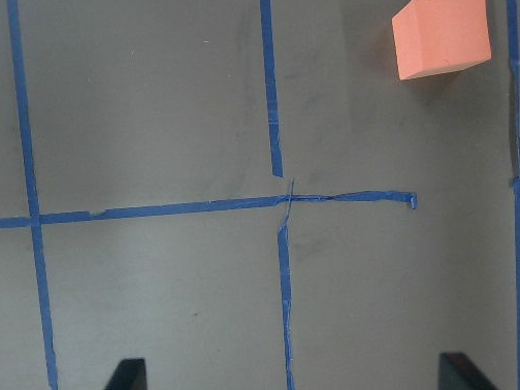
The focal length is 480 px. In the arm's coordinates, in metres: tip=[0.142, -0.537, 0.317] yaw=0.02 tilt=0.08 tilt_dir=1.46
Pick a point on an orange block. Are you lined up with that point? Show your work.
Orange block: pixel (441, 30)
Spot straight below the gripper: (266, 245)
Error right in the image ≈ 0.151 m
Error up in the image ≈ 0.188 m
Image right, in the arm's axes = (cos(yaw), sin(yaw)) = (cos(0.02), sin(0.02)) = (1.000, 0.020)
Image up, in the arm's axes = (-sin(yaw), cos(yaw)) = (-0.020, 1.000)
Move = error right × image right + error up × image up = 0.151 × (1.000, 0.020) + 0.188 × (-0.020, 1.000) = (0.147, 0.191) m
New position = tip + move = (0.142, -0.537) + (0.147, 0.191) = (0.289, -0.346) m
Distance to move = √(0.147² + 0.191²) = 0.241 m
Lined up (within 0.02 m)? 0.241 ≥ 0.02, so no
